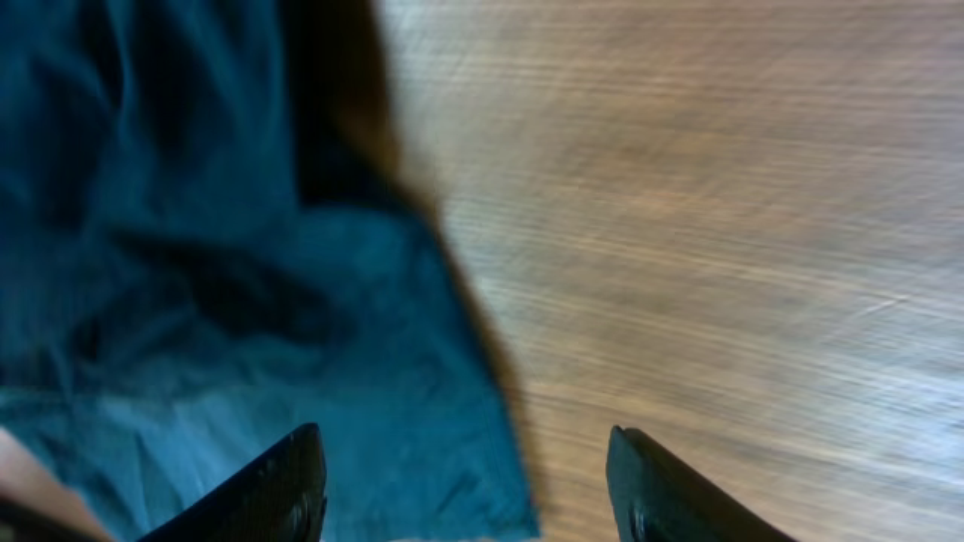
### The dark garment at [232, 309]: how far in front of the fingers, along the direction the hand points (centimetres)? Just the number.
9.2

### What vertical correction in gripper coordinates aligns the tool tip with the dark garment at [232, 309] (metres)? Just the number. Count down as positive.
0.021

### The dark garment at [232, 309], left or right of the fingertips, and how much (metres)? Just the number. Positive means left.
0.095

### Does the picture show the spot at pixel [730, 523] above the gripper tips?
no

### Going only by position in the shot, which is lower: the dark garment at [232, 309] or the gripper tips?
the gripper tips

